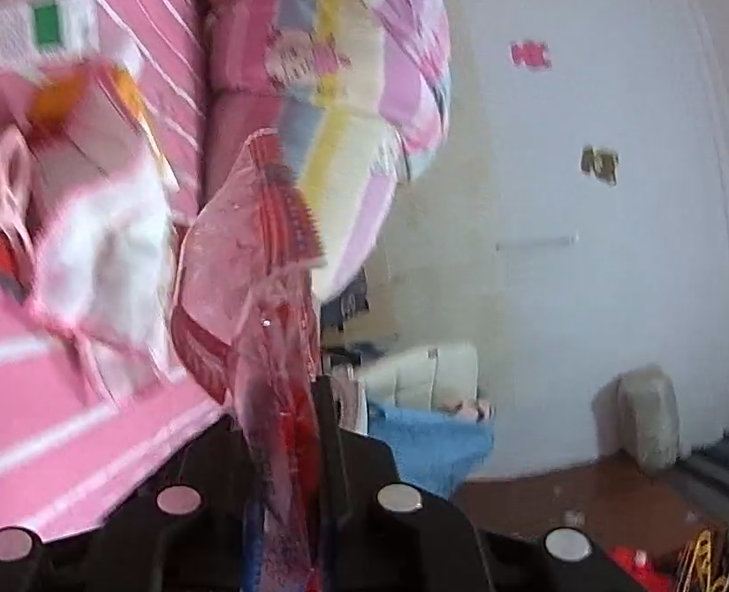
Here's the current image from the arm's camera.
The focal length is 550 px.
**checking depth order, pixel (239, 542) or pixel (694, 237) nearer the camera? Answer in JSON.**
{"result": "pixel (239, 542)"}

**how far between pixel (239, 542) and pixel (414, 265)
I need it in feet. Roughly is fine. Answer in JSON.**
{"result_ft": 7}

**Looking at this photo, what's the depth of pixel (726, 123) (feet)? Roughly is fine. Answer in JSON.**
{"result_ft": 7}

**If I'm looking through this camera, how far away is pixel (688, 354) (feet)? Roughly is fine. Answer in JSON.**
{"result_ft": 7}

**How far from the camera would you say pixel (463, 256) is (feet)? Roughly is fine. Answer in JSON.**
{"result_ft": 7}

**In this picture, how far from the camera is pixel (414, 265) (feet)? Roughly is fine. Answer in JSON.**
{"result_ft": 7}

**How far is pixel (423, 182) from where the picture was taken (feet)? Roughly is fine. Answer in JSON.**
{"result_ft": 7}

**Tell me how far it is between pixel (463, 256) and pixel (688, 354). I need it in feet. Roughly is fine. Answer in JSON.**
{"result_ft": 4}

